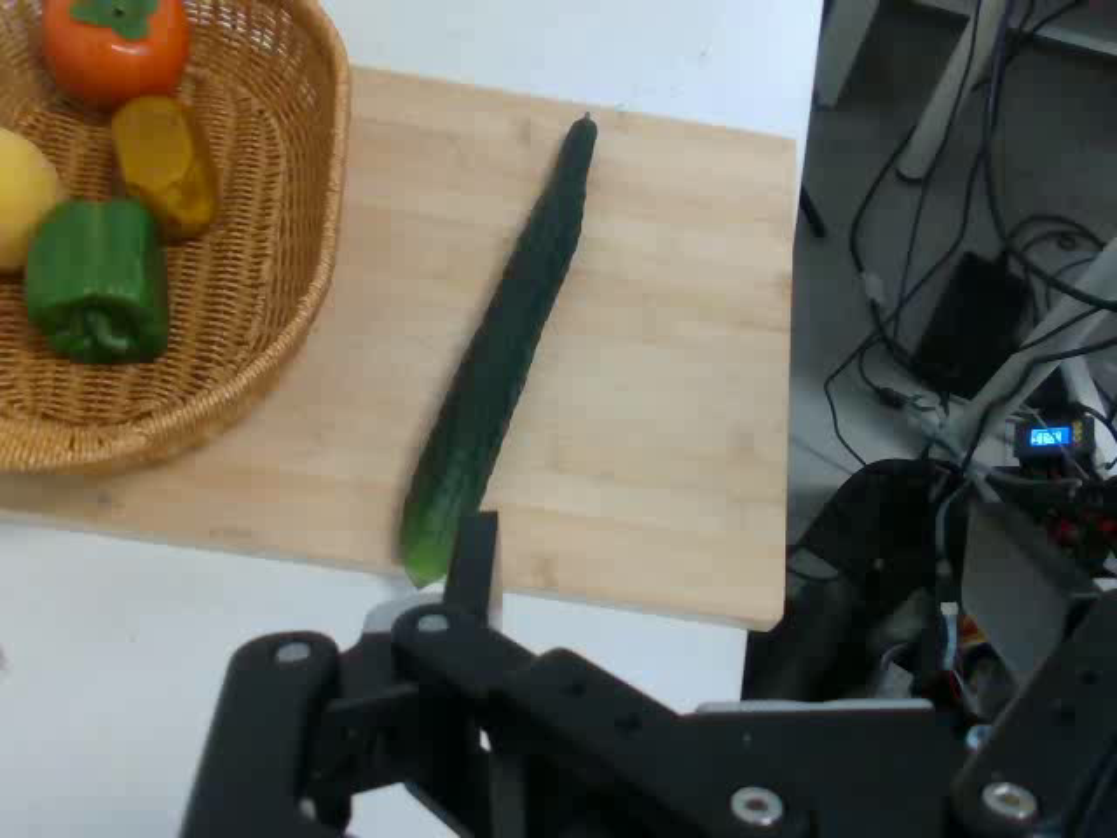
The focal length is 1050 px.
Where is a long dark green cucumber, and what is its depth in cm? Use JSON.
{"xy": [501, 350], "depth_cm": 60.7}
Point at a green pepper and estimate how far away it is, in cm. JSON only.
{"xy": [96, 278], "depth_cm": 55.2}
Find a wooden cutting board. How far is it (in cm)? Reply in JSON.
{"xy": [683, 439], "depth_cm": 62.8}
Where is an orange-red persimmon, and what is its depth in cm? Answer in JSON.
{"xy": [116, 44], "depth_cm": 63.3}
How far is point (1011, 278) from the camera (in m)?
1.64
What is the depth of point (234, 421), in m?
0.59
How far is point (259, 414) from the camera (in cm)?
60.2
